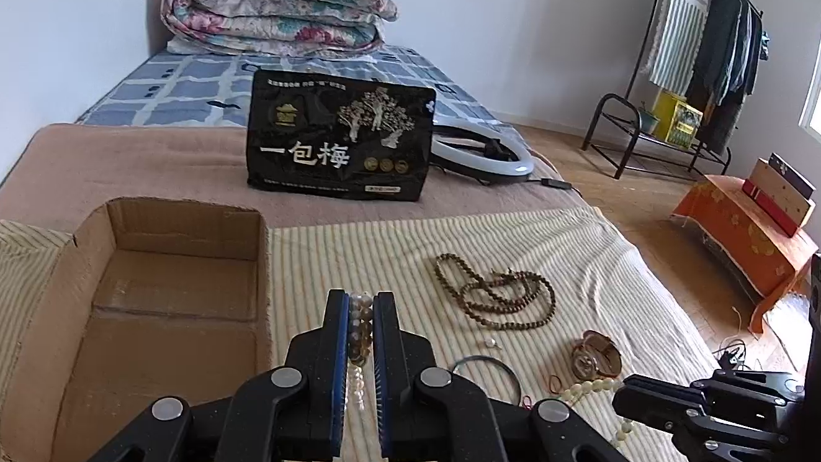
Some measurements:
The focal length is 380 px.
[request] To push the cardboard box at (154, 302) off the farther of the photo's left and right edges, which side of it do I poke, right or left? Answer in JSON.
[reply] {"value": "left"}
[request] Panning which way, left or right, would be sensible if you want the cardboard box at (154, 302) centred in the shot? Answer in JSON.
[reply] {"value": "left"}
